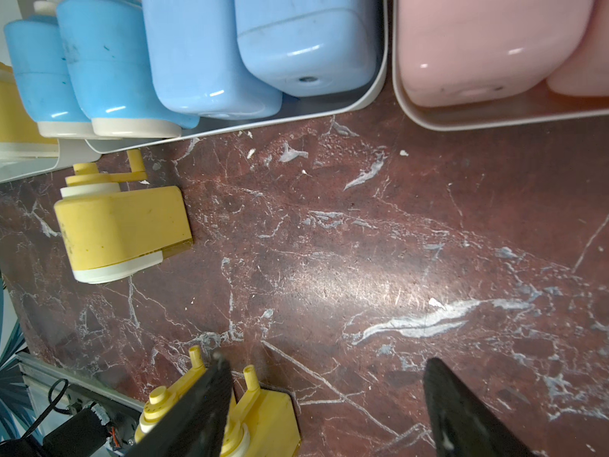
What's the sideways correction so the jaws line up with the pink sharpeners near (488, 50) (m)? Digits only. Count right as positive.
+0.050

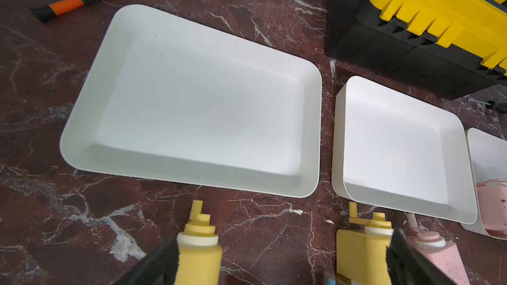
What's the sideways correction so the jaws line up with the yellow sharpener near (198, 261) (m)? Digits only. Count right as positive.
-0.067

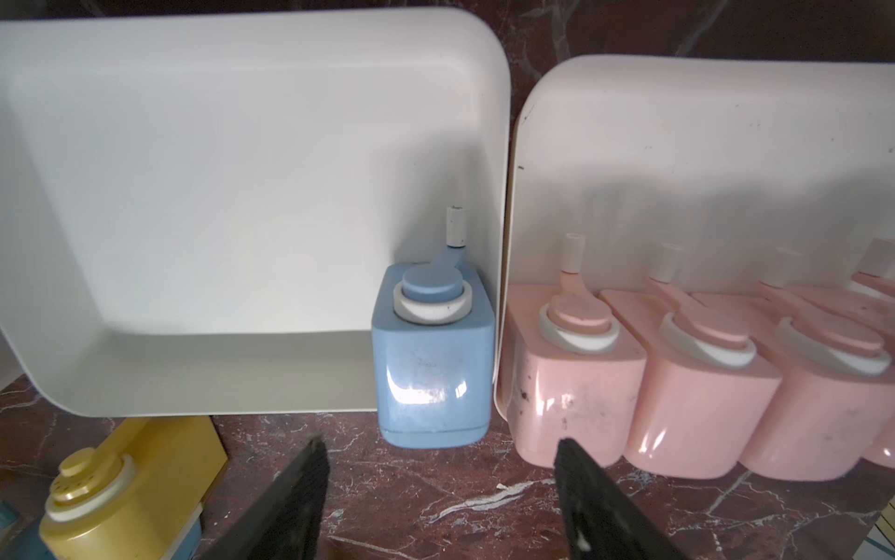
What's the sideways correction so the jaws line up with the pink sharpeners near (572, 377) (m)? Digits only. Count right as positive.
+0.056

